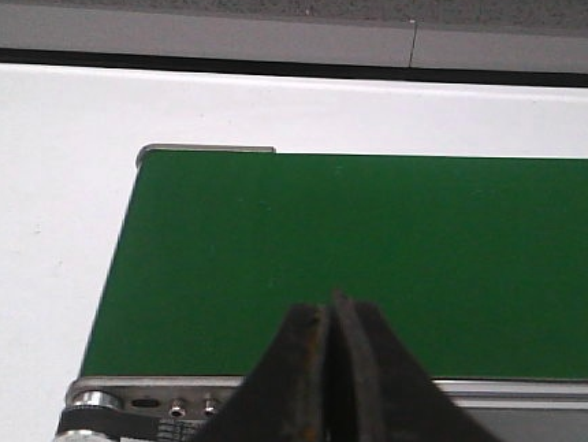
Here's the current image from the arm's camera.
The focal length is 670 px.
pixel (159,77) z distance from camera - 0.57 m
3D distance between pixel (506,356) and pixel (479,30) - 0.32 m
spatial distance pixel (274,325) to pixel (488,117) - 0.31 m
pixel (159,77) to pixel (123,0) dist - 0.07 m
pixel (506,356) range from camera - 0.30 m
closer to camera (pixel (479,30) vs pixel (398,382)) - pixel (398,382)
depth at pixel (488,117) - 0.54 m
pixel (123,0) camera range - 0.54 m
